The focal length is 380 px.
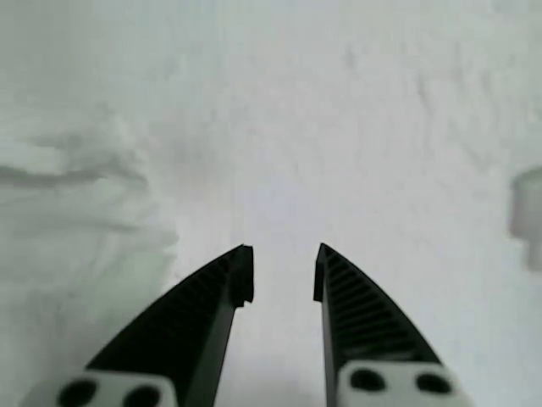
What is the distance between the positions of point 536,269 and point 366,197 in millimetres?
95

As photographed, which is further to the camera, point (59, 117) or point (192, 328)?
point (59, 117)

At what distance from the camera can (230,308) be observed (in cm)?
11.5

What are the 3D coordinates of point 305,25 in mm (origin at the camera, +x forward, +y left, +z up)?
(197, -18, 91)

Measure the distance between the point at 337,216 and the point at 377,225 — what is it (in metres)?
0.022

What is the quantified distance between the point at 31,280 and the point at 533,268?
284mm

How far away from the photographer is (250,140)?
0.207 metres

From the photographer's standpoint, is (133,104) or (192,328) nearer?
(192,328)

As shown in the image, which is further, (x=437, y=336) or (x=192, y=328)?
(x=437, y=336)

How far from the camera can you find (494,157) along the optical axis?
19.5 centimetres

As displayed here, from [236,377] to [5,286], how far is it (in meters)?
0.152

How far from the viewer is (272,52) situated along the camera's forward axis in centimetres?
20.0

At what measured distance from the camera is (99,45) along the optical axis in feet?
0.690

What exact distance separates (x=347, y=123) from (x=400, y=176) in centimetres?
4.0

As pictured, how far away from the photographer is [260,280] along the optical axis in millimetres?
216

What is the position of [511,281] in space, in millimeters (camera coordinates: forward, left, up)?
(201, -126, -40)

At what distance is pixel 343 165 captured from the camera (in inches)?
8.01

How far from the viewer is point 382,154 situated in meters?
0.200

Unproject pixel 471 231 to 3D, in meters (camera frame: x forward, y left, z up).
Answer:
(0.200, -0.104, -0.015)

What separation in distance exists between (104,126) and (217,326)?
0.524 feet

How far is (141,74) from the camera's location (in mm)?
210
